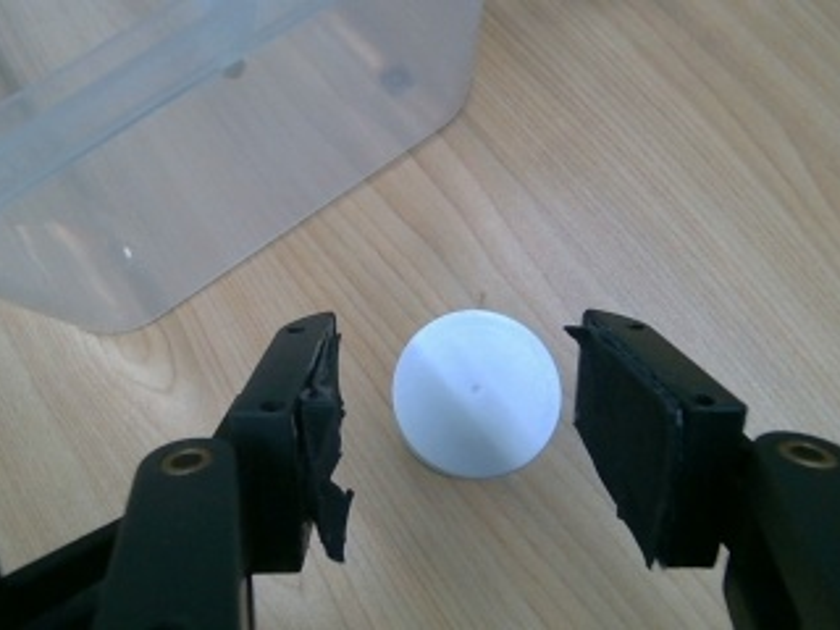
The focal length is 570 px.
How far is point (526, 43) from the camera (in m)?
0.224
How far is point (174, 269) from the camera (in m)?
0.174
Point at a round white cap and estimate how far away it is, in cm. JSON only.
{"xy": [476, 376], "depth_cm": 13.4}
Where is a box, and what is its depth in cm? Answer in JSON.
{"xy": [103, 137], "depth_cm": 11.1}
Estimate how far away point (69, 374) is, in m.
0.189
